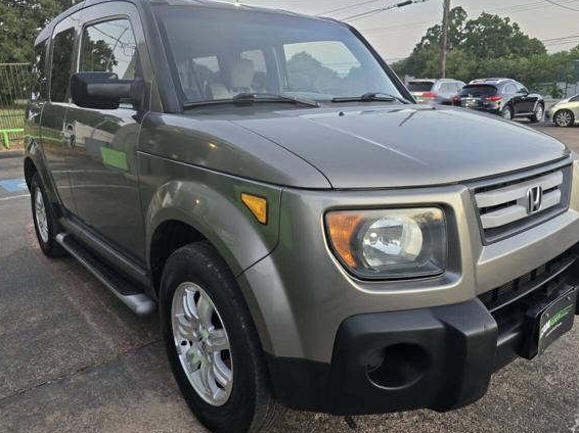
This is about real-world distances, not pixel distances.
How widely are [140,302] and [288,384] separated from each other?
1.18 meters

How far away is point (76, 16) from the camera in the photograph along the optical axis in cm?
337

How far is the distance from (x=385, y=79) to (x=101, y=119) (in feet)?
5.67

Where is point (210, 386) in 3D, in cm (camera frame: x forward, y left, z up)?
(206, 33, -71)

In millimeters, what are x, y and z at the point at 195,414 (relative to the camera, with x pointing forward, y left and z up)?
(2170, 410, -868)

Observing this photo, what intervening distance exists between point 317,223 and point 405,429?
3.94 ft

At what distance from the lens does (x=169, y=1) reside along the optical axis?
8.37ft

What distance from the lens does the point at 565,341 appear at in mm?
2844

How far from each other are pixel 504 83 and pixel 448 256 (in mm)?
17876

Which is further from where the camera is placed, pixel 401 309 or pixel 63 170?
pixel 63 170

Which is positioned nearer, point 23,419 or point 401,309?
point 401,309

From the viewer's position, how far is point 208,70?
7.95ft

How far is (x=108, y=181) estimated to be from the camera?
2753 mm

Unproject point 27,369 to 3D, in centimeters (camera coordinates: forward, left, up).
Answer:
(266, 140, -82)

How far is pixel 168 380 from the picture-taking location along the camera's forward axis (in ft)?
8.29

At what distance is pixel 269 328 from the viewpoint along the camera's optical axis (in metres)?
1.60

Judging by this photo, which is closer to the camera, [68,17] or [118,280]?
[118,280]

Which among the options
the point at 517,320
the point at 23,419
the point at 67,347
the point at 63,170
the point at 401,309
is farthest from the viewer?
the point at 63,170

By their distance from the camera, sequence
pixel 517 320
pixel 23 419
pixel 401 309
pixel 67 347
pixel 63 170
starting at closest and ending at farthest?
pixel 401 309
pixel 517 320
pixel 23 419
pixel 67 347
pixel 63 170

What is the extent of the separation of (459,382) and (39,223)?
4084mm

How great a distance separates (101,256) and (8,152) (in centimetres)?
1062

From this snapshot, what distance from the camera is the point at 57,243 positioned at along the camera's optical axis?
415 centimetres

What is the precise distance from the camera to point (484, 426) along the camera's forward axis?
7.06 ft
